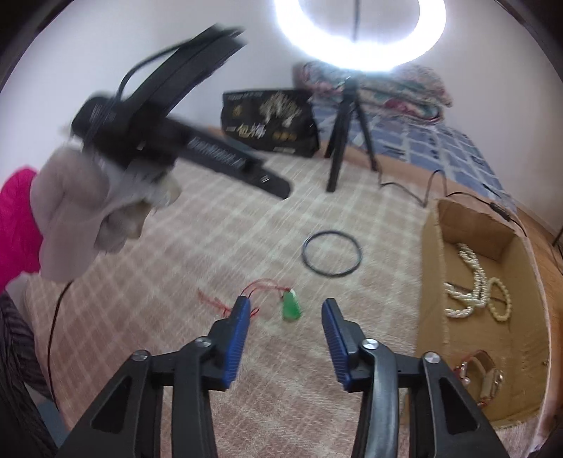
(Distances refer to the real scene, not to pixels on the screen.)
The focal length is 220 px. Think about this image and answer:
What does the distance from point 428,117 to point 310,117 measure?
79.0 centimetres

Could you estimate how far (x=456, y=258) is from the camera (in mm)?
224

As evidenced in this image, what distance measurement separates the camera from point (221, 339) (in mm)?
80

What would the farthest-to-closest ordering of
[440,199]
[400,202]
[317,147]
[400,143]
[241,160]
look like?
[400,143], [317,147], [400,202], [440,199], [241,160]

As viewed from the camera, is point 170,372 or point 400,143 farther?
point 400,143

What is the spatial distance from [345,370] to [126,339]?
0.234 metres

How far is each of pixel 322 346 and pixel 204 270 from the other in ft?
0.509

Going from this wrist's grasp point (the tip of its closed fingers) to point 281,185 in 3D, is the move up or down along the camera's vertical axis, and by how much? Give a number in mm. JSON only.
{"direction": "up", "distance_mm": 86}

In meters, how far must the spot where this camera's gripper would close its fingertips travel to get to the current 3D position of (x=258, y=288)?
0.099

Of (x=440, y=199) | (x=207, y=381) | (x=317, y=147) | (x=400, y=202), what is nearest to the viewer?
(x=207, y=381)

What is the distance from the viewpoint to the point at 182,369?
6.0cm

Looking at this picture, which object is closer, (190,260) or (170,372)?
(170,372)

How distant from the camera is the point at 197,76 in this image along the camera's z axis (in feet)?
0.293

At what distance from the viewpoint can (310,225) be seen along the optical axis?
288 millimetres

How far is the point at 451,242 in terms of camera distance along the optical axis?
24.4 cm

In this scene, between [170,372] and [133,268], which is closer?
[170,372]

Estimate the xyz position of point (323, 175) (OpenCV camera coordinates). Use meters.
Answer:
(0.075, -0.127, 0.382)

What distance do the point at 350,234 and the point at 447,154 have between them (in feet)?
2.145

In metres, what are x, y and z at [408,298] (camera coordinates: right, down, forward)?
(0.136, 0.058, 0.202)

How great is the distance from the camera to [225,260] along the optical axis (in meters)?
0.251

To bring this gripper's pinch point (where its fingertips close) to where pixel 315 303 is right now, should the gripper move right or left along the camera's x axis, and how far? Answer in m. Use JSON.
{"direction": "right", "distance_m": 0.031}

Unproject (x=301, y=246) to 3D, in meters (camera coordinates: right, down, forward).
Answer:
(0.023, 0.002, 0.263)

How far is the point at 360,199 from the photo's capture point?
32.6 centimetres

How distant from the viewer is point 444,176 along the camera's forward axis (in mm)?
429

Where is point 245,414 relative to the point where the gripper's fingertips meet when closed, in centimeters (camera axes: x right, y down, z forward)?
(-3.2, 10.4, 0.7)

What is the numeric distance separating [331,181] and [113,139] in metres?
0.322

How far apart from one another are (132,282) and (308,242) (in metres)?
0.236
